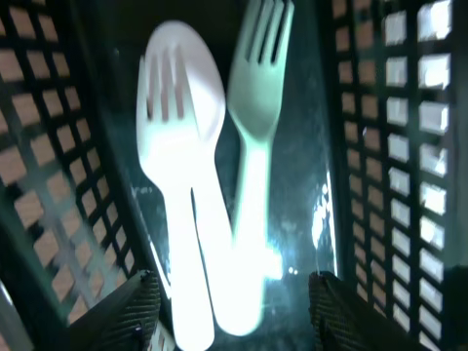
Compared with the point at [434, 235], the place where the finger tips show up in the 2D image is lower.
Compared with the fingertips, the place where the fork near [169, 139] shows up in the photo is higher.
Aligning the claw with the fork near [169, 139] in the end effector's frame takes 22 millimeters left and 30 millimeters up.
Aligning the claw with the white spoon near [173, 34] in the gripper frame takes 20 millimeters left and 68 millimeters up.
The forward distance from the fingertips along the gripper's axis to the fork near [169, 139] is 47 millimeters.
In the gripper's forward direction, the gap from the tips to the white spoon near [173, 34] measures 59 millimeters.
